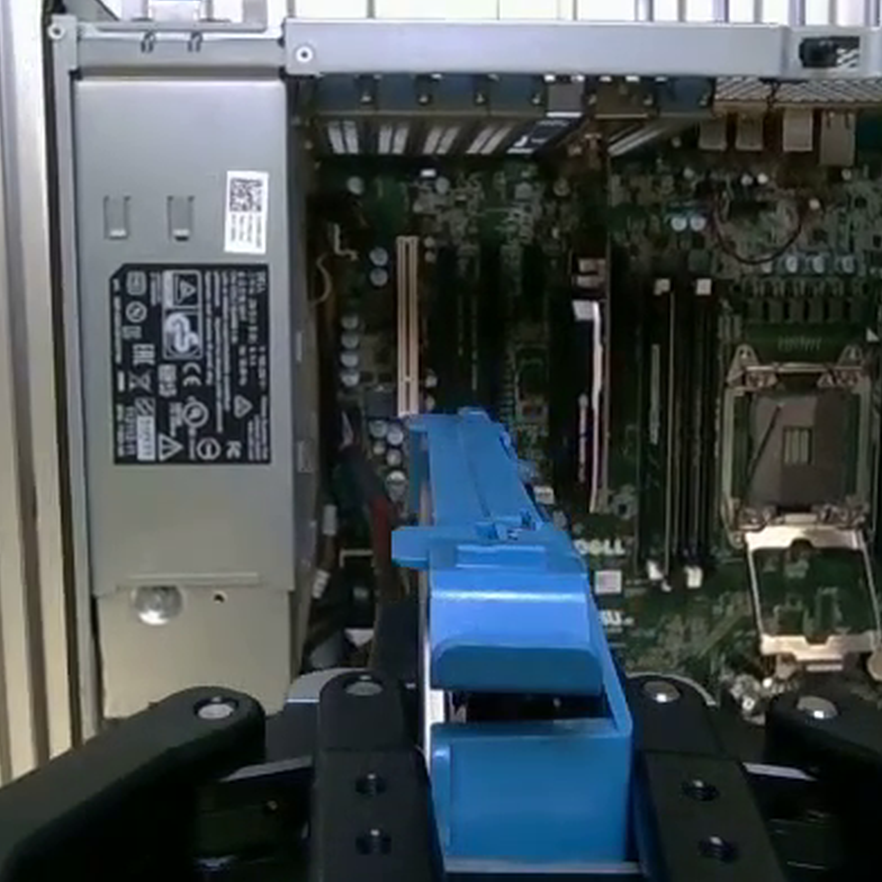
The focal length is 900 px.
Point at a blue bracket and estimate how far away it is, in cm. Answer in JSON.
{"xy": [532, 790], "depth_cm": 10.2}
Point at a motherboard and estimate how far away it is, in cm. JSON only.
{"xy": [707, 327], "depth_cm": 44.0}
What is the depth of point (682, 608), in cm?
45.5
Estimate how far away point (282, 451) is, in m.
0.289
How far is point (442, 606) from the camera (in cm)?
11.3
